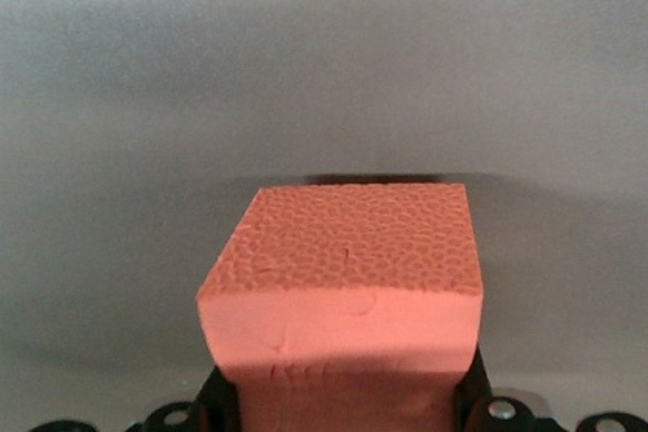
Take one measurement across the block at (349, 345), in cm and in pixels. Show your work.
True size ≈ 5.6 cm
Edge pixels: (209, 345), (475, 345)
Size in pixels = 475 − 209 = 266 px
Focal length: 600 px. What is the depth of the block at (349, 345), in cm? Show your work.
Distance = focal length × true size ÷ size in pixels = 600 × 5.6 ÷ 266 = 12.6 cm
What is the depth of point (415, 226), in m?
0.15
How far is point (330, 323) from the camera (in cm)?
12.3
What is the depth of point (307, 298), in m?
0.12
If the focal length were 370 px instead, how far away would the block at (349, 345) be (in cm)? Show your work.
Distance = focal length × true size ÷ size in pixels = 370 × 5.6 ÷ 266 = 7.8 cm
